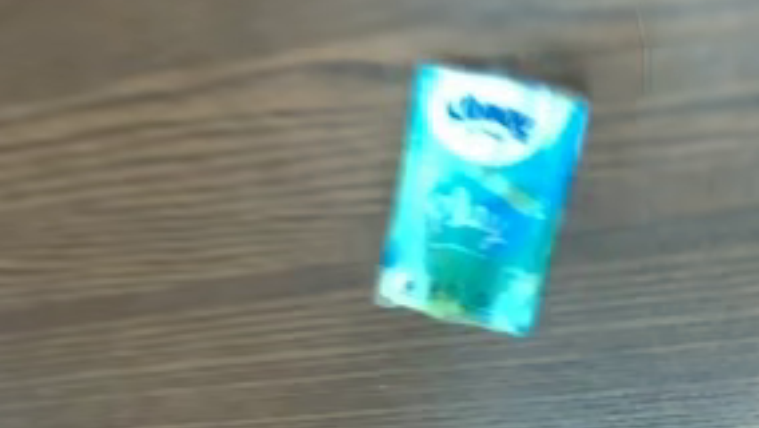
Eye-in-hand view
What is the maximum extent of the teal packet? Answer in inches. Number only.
2.9
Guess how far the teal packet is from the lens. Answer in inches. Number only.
9.9
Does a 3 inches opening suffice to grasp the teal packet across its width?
yes
